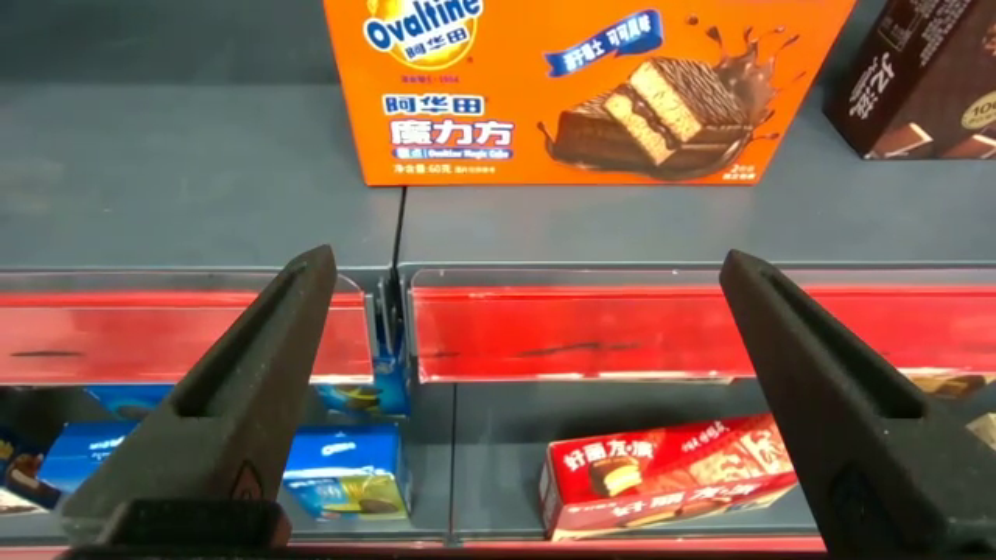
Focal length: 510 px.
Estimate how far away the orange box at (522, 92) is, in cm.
18.4
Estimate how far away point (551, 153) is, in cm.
20.4
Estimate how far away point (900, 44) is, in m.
0.206
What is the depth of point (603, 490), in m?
0.413
